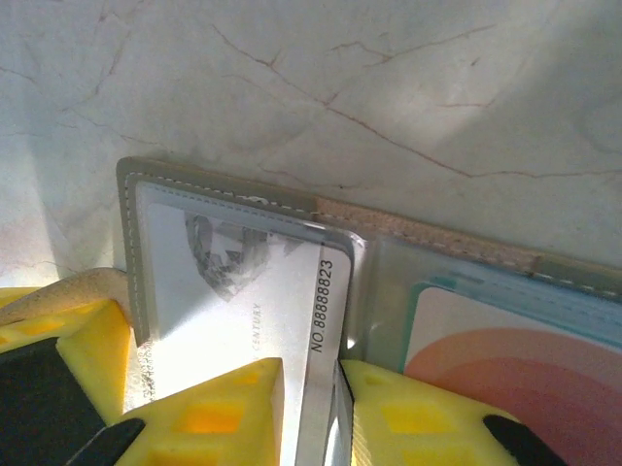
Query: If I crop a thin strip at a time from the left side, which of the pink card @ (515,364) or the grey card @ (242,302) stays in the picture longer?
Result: the pink card
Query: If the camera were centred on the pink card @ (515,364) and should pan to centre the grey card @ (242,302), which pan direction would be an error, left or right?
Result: right
